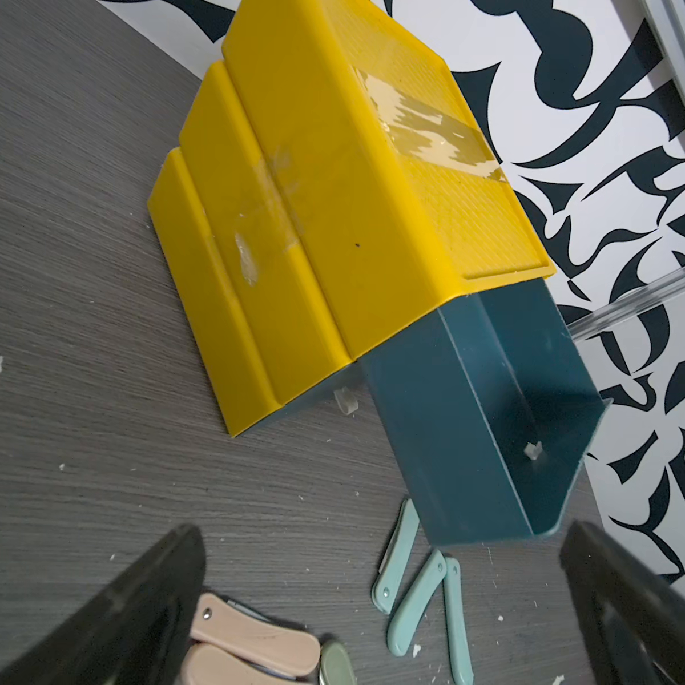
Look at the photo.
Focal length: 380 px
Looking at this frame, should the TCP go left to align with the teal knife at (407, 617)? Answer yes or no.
No.
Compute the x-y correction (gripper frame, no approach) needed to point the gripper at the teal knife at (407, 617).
Shift 26 mm right and 274 mm down.
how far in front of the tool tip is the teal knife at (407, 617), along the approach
Still 130 mm.
